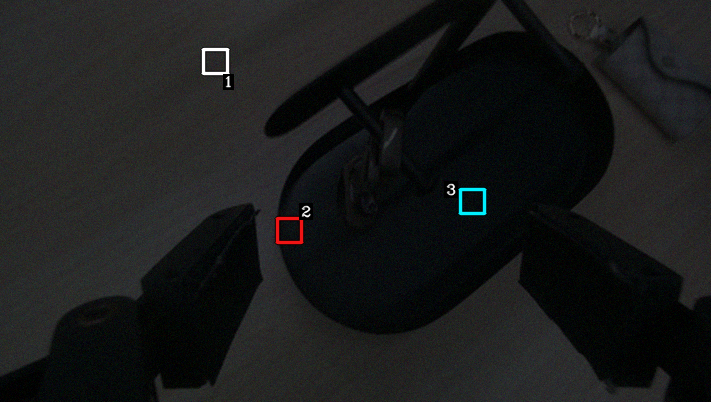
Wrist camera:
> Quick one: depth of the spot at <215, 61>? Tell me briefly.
Close to 289 mm.
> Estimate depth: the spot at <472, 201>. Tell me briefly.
Estimated at 297 mm.
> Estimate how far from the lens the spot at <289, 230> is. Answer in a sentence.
It's 273 mm away.
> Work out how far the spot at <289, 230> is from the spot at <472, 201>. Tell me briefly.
About 148 mm.
